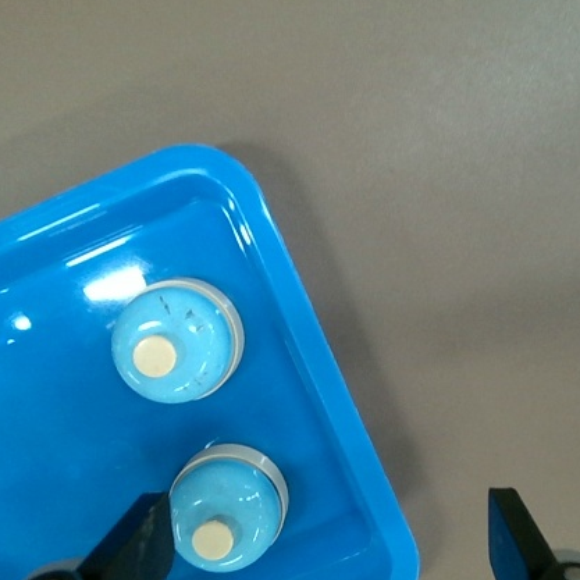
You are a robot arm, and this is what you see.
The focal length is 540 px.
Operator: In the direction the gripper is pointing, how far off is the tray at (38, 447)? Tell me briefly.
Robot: Approximately 13.7 centimeters.
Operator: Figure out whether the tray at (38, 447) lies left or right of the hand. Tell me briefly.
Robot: Hmm, left.
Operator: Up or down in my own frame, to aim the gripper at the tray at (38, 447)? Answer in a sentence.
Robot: It's down.
